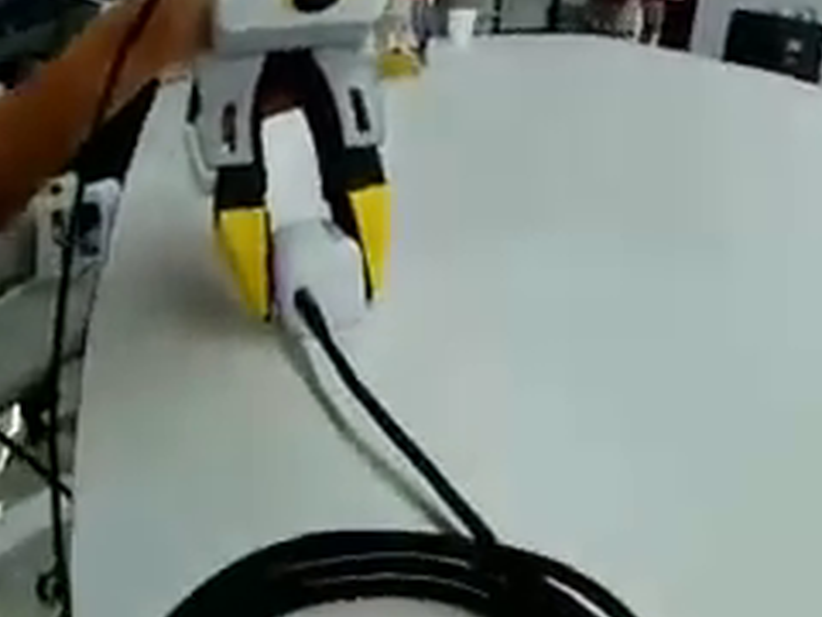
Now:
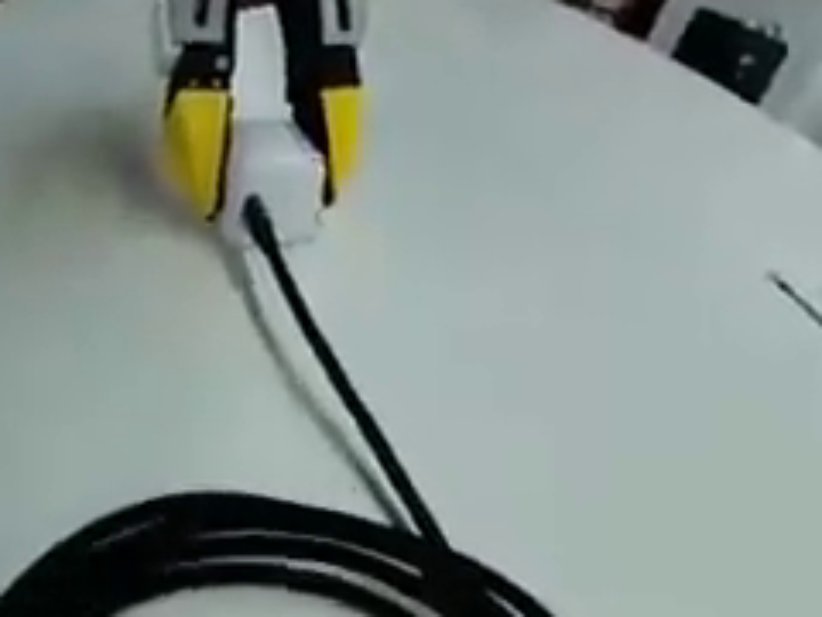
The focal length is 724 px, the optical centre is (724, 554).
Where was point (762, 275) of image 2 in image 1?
out of view
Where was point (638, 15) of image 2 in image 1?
[673, 29]
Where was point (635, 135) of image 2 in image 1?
[781, 138]
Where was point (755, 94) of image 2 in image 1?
[812, 74]
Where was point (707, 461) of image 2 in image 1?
out of view
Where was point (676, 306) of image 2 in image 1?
out of view
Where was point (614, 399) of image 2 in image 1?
out of view
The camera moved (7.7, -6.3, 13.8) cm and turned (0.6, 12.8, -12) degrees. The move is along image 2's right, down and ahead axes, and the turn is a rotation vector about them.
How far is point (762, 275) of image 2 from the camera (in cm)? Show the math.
Match in image 1: out of view, so can't triangulate
Estimated depth ≈ 41.0 cm
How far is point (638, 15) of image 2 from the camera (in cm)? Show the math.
Match in image 1: (673, 29)
Lens distortion: too large to triangulate
Estimated depth ≈ 306.1 cm
